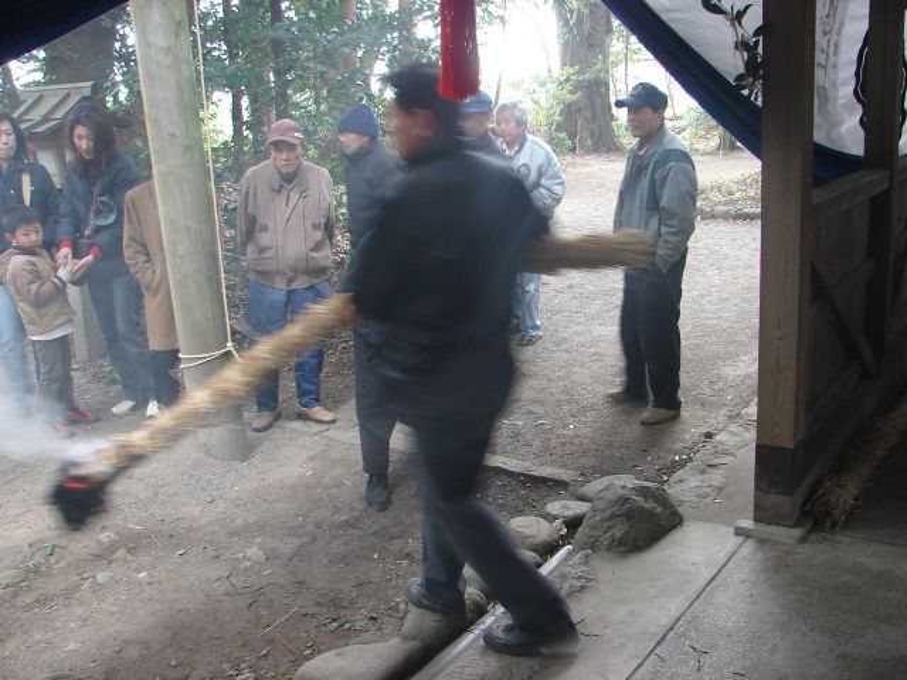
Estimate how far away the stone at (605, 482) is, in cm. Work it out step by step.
Edges: (577, 498), (628, 474)
Real span ≈ 28.1 cm
Apparent span = √((628 - 577)² + (498 - 474)²) = 56 px
Focal length ≈ 920 px
Depth = focal length × real span / apparent span = 920 × 28.1 / 56 = 461.6 cm
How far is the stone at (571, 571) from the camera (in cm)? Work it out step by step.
Edges: (592, 554), (557, 588)
Real span ≈ 18.9 cm
Apparent span = √((592 - 557)² + (588 - 554)²) = 49 px
Depth = focal length × real span / apparent span = 920 × 18.9 / 49 = 354.9 cm
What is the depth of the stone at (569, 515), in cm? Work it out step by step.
Edges: (543, 508), (585, 515)
Real span ≈ 20.5 cm
Apparent span = √((585 - 543)² + (515 - 508)²) = 43 px
Depth = focal length × real span / apparent span = 920 × 20.5 / 43 = 438.6 cm
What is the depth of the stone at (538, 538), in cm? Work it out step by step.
Edges: (507, 524), (560, 544)
Real span ≈ 25.1 cm
Apparent span = √((560 - 507)² + (544 - 524)²) = 57 px
Depth = focal length × real span / apparent span = 920 × 25.1 / 57 = 405.1 cm
